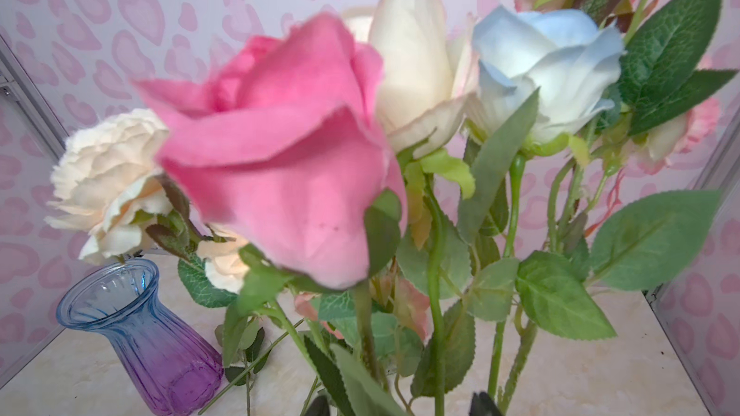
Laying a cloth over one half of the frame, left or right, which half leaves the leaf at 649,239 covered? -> Right.
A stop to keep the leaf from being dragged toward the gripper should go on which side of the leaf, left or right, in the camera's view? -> Left.
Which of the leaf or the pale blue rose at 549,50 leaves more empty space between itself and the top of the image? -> The leaf.
